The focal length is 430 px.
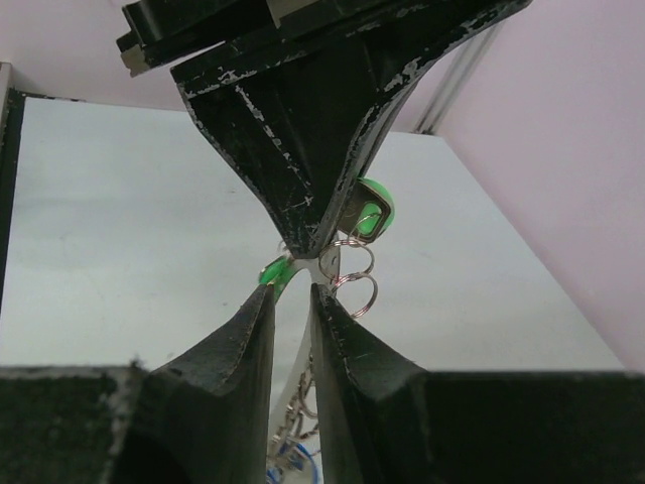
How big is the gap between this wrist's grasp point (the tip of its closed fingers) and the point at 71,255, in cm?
35.0

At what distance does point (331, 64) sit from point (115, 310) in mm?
351

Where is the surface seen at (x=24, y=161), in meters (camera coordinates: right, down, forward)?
(-0.336, -0.090, 0.464)

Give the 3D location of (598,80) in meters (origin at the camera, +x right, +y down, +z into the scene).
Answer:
(0.379, -0.223, 0.620)

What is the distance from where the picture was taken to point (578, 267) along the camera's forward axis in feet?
2.136

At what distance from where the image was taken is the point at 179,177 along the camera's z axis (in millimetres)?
532

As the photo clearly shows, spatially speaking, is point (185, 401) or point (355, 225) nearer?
point (185, 401)

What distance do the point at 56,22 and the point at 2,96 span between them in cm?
12.3

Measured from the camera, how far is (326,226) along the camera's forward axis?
0.158 m

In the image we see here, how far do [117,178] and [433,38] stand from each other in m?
0.478

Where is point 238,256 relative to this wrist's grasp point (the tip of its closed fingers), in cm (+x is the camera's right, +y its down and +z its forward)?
(-8.4, -0.1, 33.2)

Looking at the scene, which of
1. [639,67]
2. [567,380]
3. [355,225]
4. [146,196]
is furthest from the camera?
[639,67]

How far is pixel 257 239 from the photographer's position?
0.508m

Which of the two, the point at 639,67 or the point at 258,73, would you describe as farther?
the point at 639,67

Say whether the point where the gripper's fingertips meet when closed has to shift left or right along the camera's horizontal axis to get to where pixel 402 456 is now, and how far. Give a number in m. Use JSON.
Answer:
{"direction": "right", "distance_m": 0.018}

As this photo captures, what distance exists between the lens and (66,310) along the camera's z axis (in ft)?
1.218

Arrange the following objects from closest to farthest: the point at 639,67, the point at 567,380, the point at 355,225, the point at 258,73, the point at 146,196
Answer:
the point at 567,380, the point at 258,73, the point at 355,225, the point at 146,196, the point at 639,67

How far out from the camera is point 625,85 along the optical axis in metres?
0.591

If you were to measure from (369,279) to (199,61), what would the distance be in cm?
42.8

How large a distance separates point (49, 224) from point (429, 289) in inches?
17.36

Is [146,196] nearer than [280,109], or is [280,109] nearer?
[280,109]

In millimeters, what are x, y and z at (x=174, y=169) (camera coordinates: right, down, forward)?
(-188, -91, 538)

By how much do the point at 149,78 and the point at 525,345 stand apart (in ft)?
2.111

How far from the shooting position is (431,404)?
0.034m

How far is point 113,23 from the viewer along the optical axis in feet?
1.874

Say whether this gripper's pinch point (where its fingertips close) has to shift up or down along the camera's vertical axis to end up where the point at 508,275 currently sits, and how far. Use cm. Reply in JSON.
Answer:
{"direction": "down", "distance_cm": 3.0}

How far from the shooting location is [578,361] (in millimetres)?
566
